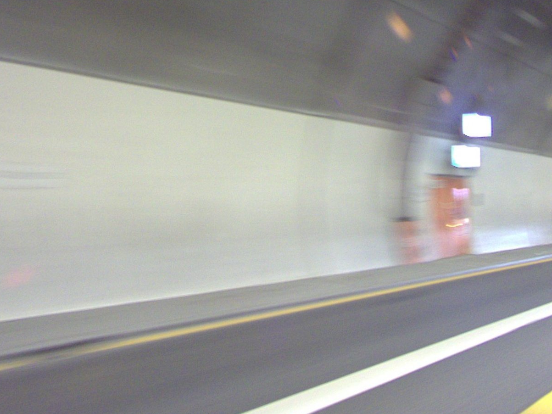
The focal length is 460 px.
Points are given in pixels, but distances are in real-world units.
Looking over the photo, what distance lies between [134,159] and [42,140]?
48.3 inches

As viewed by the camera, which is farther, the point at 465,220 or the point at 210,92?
the point at 465,220

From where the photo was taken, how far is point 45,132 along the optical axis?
19.5 ft

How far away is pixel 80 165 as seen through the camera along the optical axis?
6277 mm

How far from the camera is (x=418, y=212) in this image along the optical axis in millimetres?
11117

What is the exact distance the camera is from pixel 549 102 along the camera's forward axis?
13530 mm

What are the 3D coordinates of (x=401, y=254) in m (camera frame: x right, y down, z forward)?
(2.87, 1.04, 10.36)

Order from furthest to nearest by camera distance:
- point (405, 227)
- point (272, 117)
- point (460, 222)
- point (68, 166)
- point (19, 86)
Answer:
point (460, 222) → point (405, 227) → point (272, 117) → point (68, 166) → point (19, 86)

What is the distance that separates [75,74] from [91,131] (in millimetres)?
747

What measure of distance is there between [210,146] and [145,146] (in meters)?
1.09

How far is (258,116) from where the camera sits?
784cm

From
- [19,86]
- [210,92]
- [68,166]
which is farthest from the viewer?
[210,92]

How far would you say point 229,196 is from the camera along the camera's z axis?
25.5 ft

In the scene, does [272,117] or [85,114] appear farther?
[272,117]

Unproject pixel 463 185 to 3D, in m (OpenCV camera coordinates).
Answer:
(5.21, -0.59, 12.49)

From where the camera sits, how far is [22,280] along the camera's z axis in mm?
5724

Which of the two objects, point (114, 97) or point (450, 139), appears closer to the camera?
point (114, 97)

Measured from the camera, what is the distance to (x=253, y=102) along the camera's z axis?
7.71 meters

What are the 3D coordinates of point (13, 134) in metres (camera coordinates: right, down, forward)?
(-3.26, -0.87, 5.74)

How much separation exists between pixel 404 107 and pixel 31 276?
7.80 metres

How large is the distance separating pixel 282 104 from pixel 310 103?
2.10 ft

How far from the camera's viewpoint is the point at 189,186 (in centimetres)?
729

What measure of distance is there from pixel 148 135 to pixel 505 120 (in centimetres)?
1048
